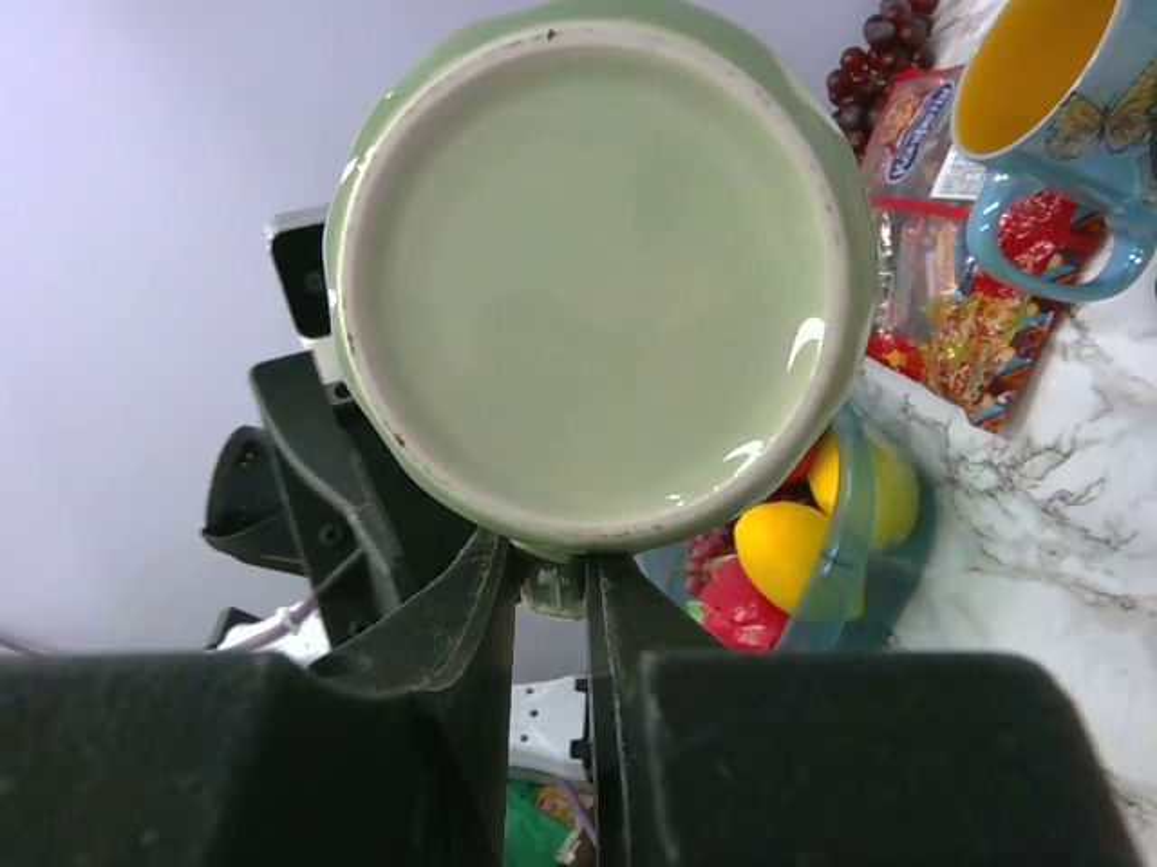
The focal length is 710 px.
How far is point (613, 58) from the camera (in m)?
0.102
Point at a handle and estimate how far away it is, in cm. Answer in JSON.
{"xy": [1103, 288], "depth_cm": 32.1}
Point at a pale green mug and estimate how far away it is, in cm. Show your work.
Location: (601, 242)
Opposite edges: (338, 349), (865, 201)
Apparent span = √((865 - 338)² + (349 - 201)²) = 547 px
Actual span ≈ 8.1 cm
Distance from the camera = focal length × actual span / apparent span = 710 × 8.1 / 547 = 10.5 cm
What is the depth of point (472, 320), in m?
0.107
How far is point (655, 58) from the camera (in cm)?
10.1
